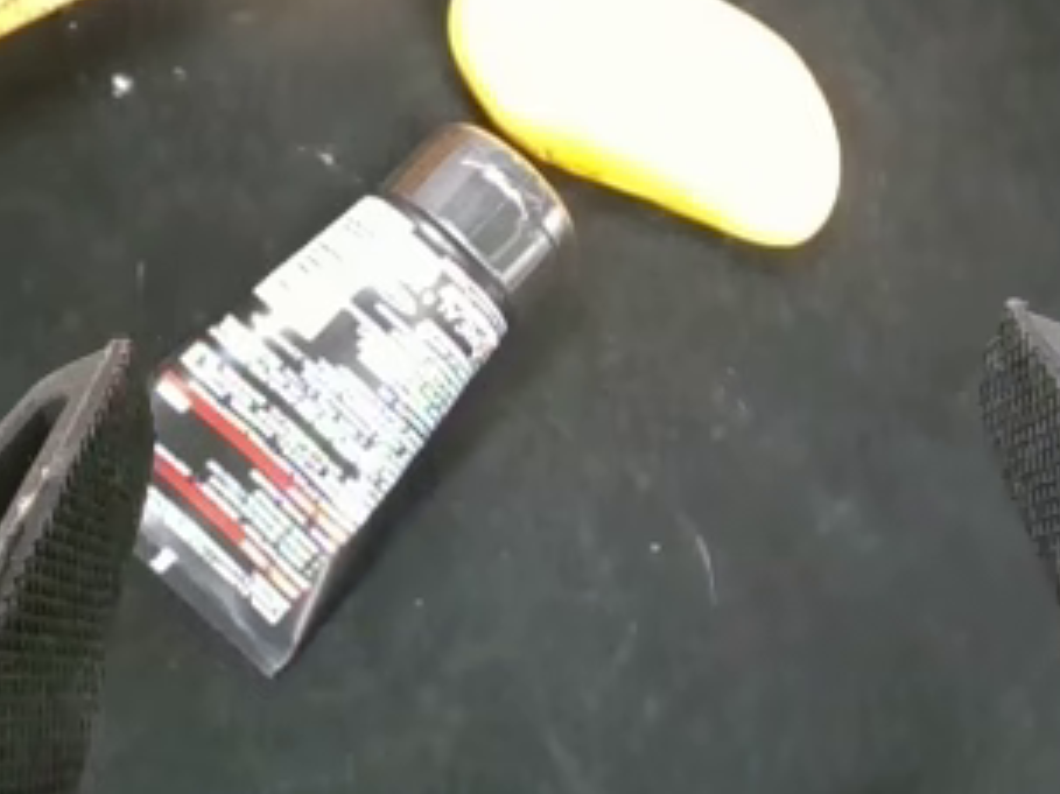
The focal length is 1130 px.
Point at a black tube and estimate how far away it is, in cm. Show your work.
Pixel: (351, 386)
Edges: (175, 593), (477, 135)
Apparent size = √((477 - 175)² + (593 - 135)²) = 549 px
True size ≈ 13.0 cm
Depth = focal length · true size / apparent size = 1130 · 13.0 / 549 = 26.8 cm
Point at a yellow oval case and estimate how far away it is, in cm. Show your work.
Pixel: (641, 85)
Edges: (449, 3), (836, 156)
Apparent size = √((836 - 449)² + (156 - 3)²) = 416 px
True size ≈ 11.6 cm
Depth = focal length · true size / apparent size = 1130 · 11.6 / 416 = 31.5 cm
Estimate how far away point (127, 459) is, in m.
0.113
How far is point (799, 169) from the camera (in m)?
0.313
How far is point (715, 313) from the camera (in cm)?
32.8
